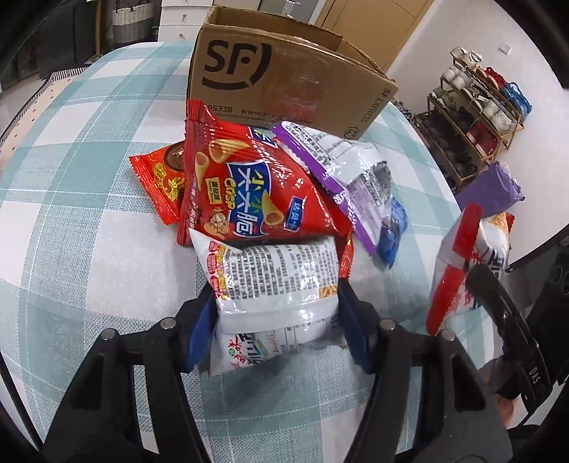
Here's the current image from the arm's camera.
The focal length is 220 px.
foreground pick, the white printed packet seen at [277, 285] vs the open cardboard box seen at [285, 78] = white printed packet
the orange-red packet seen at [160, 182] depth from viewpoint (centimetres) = 15.0
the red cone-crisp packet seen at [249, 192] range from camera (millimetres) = 117
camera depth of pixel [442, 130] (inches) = 56.5
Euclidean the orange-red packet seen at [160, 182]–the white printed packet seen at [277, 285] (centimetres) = 12.1
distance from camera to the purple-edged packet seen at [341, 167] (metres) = 0.129
